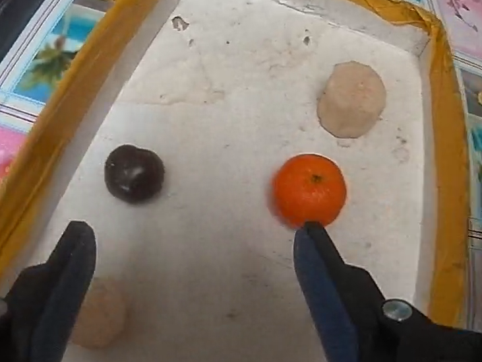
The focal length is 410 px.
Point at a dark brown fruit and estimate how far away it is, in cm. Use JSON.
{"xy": [134, 174], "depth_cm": 17.3}
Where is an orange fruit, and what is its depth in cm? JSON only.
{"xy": [306, 185], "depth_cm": 16.9}
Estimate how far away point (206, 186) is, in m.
0.195
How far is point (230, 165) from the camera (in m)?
0.202
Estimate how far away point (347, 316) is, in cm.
7.4
